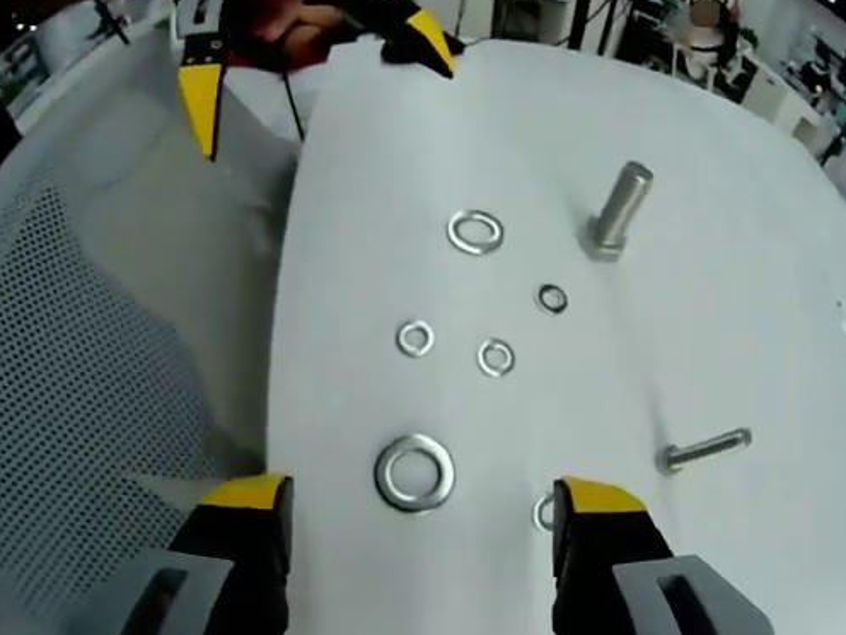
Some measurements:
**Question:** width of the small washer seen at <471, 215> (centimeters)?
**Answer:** 3.5 cm

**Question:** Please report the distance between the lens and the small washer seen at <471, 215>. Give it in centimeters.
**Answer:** 22.4 cm

